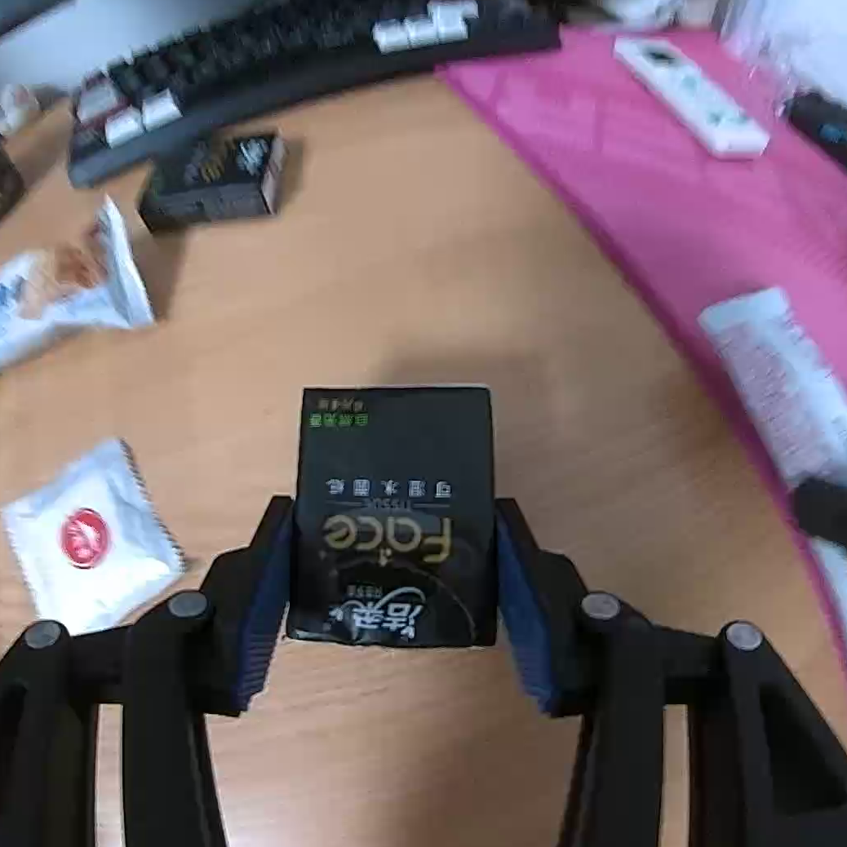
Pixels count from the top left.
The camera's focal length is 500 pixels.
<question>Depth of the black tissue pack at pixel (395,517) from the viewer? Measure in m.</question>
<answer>0.11</answer>
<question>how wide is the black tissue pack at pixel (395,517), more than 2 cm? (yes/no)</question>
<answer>Yes.</answer>
